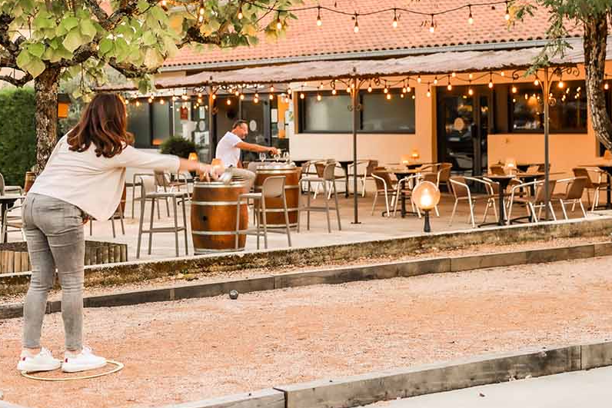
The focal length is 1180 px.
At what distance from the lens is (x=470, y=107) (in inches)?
872

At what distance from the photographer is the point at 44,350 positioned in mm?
7047

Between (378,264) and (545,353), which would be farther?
(378,264)

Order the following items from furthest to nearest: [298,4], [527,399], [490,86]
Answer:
[490,86] > [298,4] > [527,399]

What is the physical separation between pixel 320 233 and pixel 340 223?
3.96 feet

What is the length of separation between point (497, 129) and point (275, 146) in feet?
20.8

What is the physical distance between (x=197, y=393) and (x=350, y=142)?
17.7 meters

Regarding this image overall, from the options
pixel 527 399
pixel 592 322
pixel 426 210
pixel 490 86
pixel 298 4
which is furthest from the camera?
pixel 490 86

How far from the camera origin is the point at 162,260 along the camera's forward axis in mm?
11000

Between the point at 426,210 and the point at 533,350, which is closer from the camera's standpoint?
the point at 533,350

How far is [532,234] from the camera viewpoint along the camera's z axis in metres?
14.4

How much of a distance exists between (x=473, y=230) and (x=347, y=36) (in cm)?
1129

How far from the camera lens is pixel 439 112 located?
74.5 ft

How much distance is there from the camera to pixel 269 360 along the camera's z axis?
745 centimetres

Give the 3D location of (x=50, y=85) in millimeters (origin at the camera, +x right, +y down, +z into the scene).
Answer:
(-2423, -1123, 11149)

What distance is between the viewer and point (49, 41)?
9.12 metres

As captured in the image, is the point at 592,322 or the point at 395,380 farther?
the point at 592,322

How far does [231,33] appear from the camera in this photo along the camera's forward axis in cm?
1092

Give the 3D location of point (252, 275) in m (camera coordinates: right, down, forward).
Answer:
(-0.52, 0.69, 11.44)

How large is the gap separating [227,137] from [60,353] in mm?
8203

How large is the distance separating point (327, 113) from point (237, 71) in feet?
12.0

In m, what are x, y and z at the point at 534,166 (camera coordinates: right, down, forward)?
(3.54, -0.58, 18.15)

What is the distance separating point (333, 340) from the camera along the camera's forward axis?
8152mm
